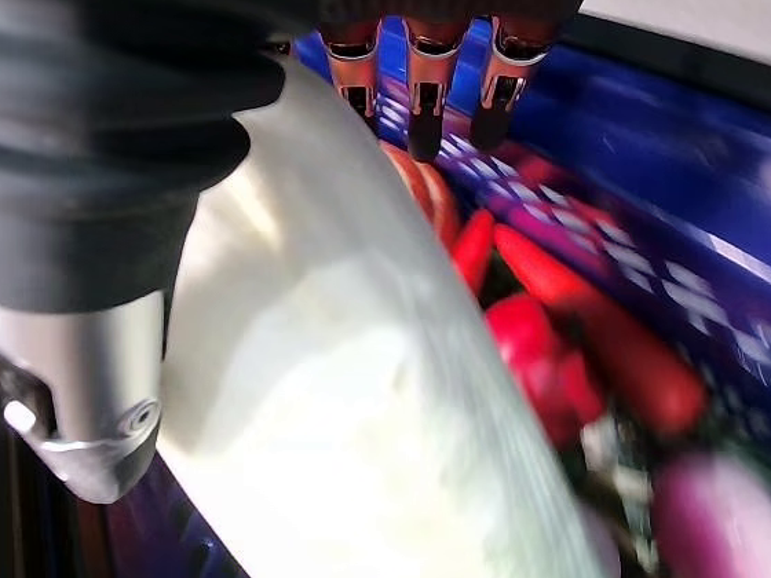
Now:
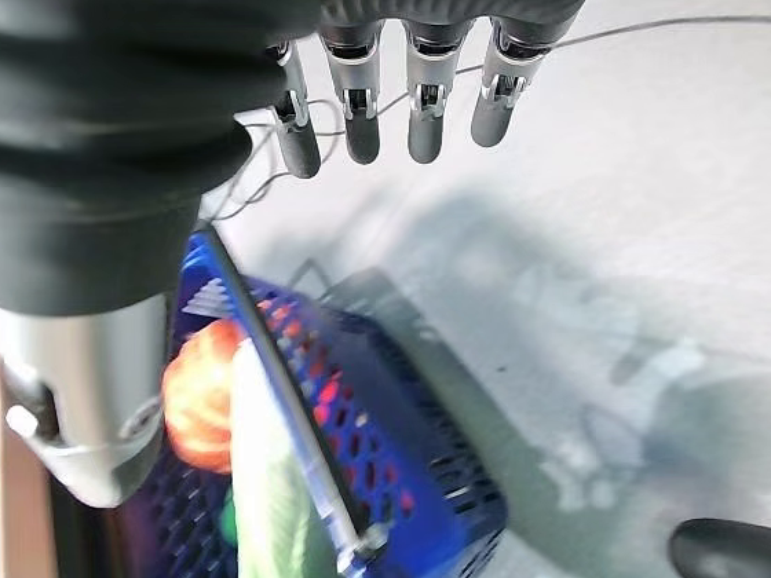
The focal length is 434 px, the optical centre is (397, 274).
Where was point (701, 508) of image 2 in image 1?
out of view
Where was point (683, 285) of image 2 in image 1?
out of view
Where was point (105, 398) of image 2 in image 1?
on the gripper
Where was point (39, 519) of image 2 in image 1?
out of view
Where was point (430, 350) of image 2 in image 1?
hidden
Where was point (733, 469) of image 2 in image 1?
out of view
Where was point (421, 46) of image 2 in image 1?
on the gripper
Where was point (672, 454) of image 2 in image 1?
out of view
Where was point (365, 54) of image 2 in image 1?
on the gripper
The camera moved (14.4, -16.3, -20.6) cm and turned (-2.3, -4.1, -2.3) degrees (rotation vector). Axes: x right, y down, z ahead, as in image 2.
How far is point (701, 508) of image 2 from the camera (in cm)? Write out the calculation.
Match in image 1: out of view, so can't triangulate
Depth by eye ~ 47.4 cm
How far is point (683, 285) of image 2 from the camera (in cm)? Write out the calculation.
Match in image 1: out of view, so can't triangulate
Depth by eye ~ 53.0 cm
